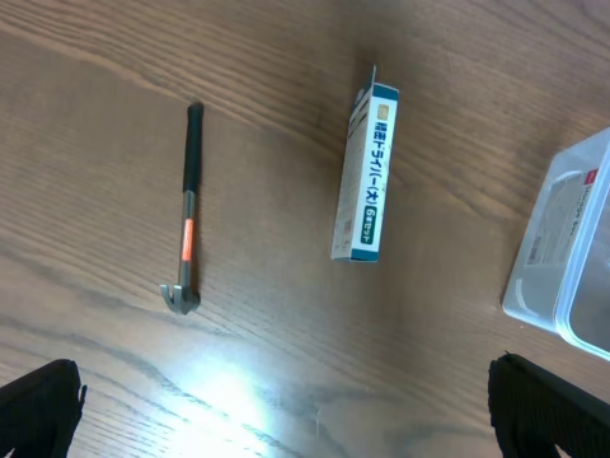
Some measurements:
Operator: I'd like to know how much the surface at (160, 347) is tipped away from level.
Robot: 0°.
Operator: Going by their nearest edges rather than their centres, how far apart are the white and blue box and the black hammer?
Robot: 11.1 centimeters.
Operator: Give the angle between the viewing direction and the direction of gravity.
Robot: 7°.
